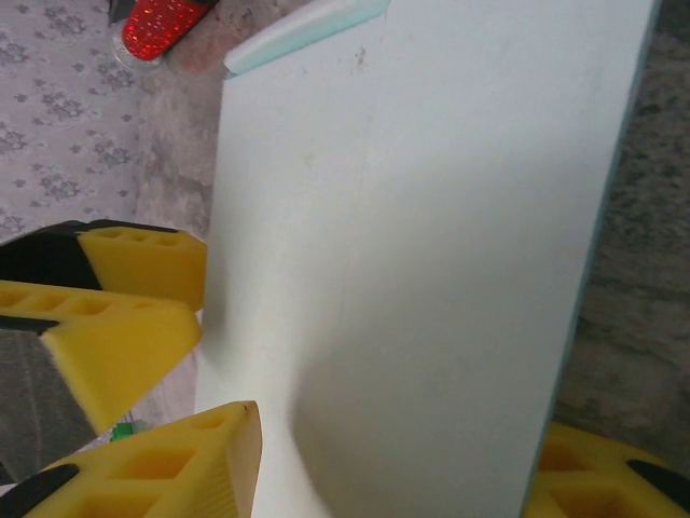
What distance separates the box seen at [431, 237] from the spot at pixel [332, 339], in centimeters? 3.5 cm
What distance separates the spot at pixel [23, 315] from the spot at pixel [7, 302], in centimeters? 1.5 cm
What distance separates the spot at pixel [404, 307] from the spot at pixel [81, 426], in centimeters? 10.4 cm
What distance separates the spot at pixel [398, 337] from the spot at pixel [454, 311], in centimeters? 1.3 cm
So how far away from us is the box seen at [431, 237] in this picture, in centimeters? 6.7 cm
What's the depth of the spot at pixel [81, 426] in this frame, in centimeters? 11.8 cm
